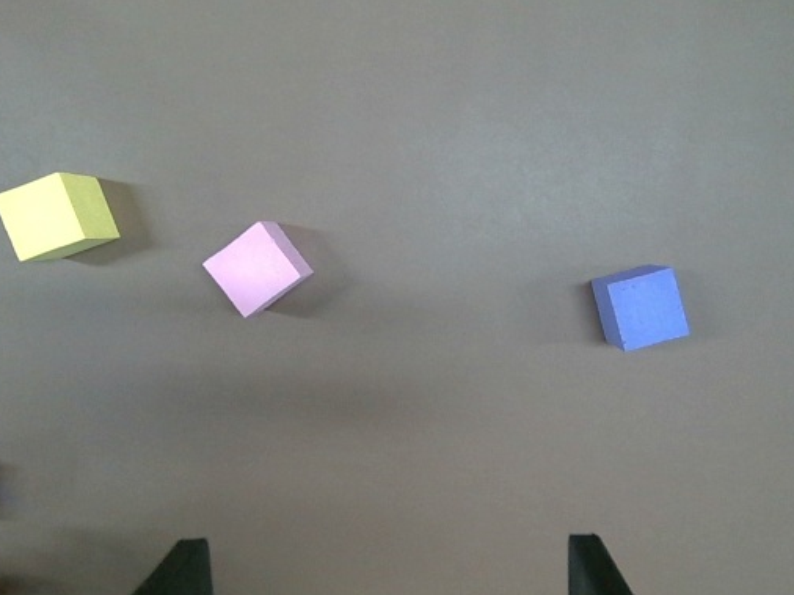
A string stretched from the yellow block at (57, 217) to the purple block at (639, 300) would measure 0.503 m.
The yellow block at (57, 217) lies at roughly 0.514 m from the camera.
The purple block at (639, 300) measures 0.069 m across.
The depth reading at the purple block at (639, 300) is 0.520 m.
